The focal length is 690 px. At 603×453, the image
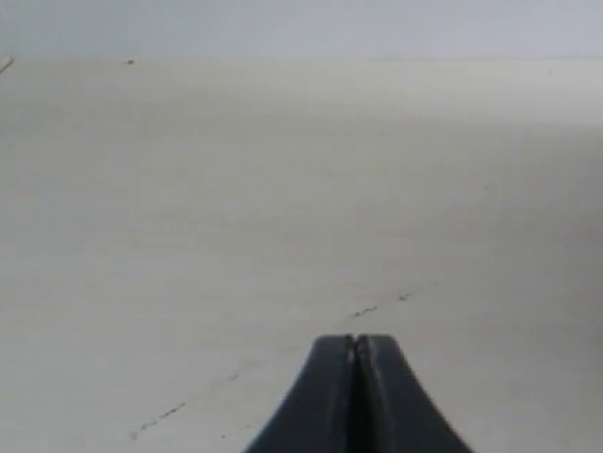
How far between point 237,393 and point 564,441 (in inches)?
5.97

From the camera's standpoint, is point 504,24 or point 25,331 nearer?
point 25,331

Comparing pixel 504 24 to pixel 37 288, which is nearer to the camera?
pixel 37 288

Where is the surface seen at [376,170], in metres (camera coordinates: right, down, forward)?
(0.054, -0.041, 0.497)

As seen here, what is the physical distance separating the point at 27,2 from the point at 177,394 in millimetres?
492

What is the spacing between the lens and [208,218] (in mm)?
462

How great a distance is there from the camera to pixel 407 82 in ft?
2.04

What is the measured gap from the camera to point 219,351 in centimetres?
36.3

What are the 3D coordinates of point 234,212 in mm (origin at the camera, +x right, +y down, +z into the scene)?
(-44, -10, 466)

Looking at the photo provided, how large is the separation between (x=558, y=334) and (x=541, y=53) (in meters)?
0.38

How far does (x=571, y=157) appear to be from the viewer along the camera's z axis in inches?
19.45

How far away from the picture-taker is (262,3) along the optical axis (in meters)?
0.65

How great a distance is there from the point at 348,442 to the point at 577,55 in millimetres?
635

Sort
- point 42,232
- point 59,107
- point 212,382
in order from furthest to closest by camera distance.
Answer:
point 59,107, point 42,232, point 212,382

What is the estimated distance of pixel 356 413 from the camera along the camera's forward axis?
97 millimetres

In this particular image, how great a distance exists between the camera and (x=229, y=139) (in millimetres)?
550

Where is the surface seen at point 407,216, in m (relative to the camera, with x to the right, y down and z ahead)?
(0.069, -0.006, 0.448)

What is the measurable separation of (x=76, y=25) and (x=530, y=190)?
46.9 cm

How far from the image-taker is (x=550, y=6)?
617mm

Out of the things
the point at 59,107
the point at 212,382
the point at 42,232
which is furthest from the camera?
the point at 59,107

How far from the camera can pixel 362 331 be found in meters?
0.37

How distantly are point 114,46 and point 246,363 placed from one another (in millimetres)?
450
